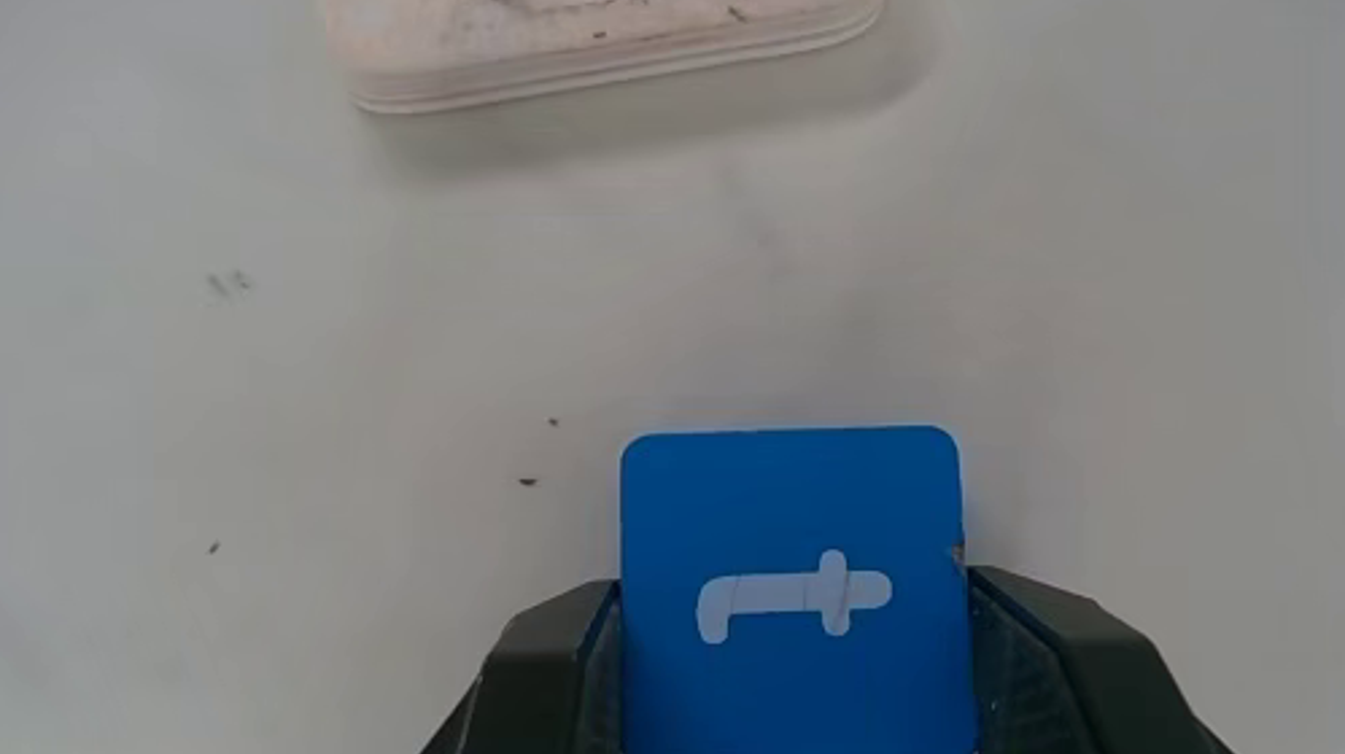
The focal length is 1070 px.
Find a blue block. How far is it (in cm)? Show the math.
Location: (791, 561)
Opposite edges: (622, 607), (964, 597)
Span in the image = sqrt((964 - 622)^2 + (607 - 597)^2) = 342 px
Real span: about 3.0 cm
Distance = focal length * real span / span in the image = 1070 * 3.0 / 342 = 9.4 cm
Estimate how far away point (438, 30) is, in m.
0.103
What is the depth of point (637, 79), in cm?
11.3
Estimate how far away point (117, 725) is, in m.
0.106
